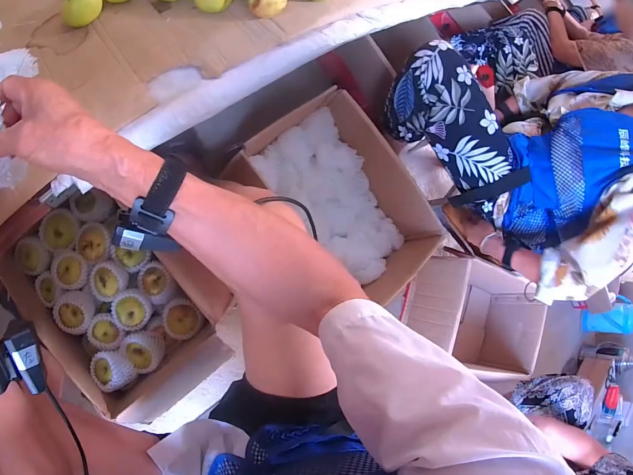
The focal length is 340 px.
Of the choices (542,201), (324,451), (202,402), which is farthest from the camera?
(202,402)

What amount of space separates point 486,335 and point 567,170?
0.709 metres

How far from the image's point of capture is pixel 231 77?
419mm

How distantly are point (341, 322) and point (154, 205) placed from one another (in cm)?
18.0

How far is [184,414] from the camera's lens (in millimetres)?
708

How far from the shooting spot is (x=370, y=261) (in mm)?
762

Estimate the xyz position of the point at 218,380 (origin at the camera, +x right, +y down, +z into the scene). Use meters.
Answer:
(-0.234, 0.346, 0.751)

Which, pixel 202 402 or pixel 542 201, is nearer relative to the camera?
pixel 542 201

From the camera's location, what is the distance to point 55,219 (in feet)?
1.683

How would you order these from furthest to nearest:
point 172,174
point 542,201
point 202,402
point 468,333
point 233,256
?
point 468,333 → point 202,402 → point 542,201 → point 233,256 → point 172,174

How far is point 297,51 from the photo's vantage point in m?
0.459

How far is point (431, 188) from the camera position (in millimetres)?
1039

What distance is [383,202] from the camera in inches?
32.16

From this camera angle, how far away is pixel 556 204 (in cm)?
54.3

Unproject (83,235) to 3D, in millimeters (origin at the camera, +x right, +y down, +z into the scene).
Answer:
(-445, -7, 545)

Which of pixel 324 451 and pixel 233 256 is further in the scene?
pixel 324 451

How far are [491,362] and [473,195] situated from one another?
0.615 metres

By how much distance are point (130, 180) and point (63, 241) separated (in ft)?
1.492

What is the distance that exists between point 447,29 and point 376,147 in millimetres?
895

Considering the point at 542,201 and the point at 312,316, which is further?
the point at 542,201

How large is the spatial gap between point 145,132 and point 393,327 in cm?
35.2

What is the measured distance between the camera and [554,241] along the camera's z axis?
0.607m

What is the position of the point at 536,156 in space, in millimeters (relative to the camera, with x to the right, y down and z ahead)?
(442, -164, 567)
